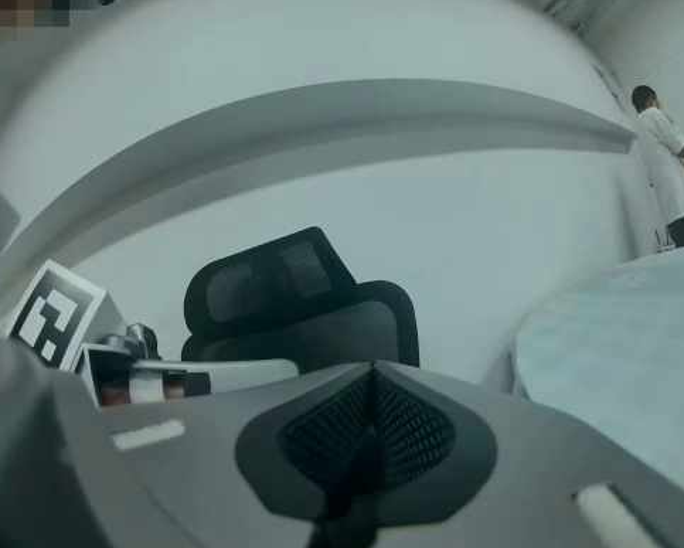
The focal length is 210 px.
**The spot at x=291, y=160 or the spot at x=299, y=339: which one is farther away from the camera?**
spot at x=291, y=160

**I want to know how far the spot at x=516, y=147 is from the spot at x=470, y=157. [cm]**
28.1

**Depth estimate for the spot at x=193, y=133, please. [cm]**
42.6

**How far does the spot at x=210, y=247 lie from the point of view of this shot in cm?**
51.4

